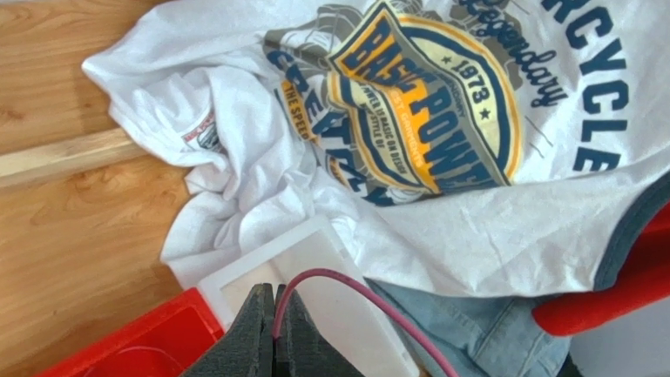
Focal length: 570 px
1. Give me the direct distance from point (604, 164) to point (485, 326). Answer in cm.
20.0
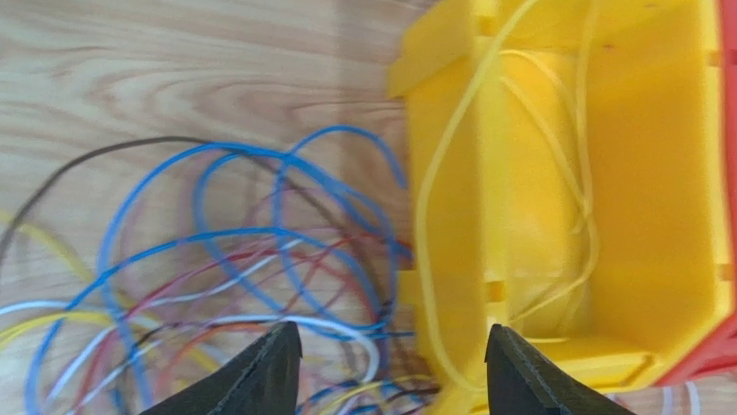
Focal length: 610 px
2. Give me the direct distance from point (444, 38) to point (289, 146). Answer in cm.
7.9
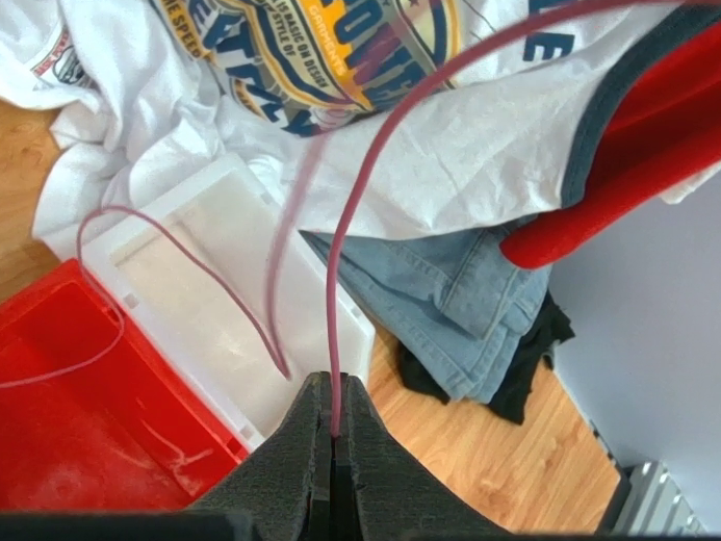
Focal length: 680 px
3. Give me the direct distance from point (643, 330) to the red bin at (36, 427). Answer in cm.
52.8
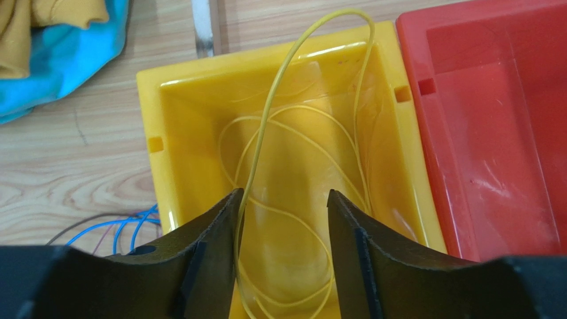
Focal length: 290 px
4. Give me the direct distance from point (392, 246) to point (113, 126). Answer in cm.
21.0
